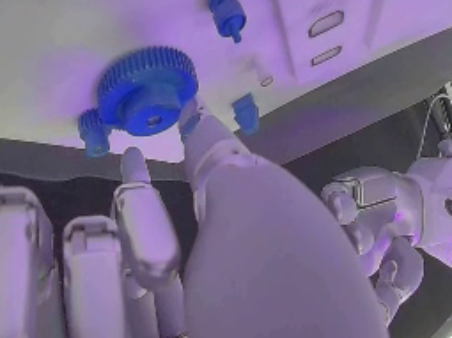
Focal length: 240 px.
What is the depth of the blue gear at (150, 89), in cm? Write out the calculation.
True span ~ 5.6 cm
Opposite edges: (102, 114), (194, 68)
Span in pixels = sqrt((194 - 102)**2 + (114 - 68)**2) = 103 px
Depth = focal length * true span / span in pixels = 240 * 5.6 / 103 = 13.0 cm
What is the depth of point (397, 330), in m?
0.937
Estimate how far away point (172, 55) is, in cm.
11.8
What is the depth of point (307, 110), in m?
0.286
